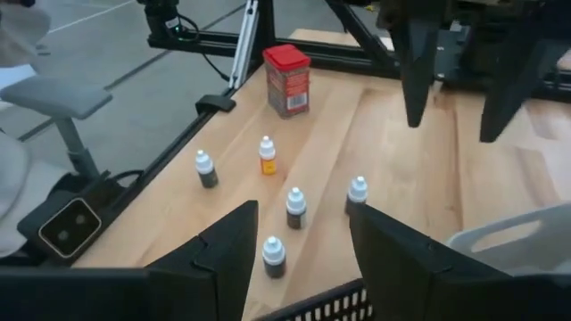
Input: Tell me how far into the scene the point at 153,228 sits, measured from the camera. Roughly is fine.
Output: 29 cm
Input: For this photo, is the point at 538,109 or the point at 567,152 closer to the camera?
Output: the point at 567,152
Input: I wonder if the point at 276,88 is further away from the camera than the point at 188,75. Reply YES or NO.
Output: NO
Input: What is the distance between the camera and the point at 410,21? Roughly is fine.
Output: 15 cm
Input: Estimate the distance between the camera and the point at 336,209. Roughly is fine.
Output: 30 cm
